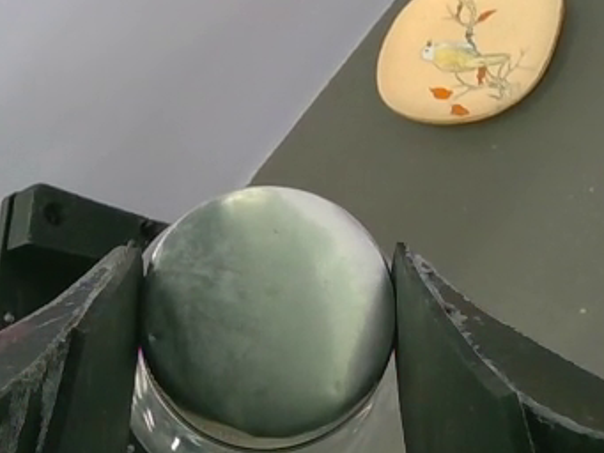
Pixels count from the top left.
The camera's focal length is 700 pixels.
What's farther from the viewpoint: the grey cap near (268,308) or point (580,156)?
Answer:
Point (580,156)
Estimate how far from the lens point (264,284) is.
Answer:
14.0 cm
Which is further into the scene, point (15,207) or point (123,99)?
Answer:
Point (123,99)
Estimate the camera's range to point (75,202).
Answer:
22.5 cm
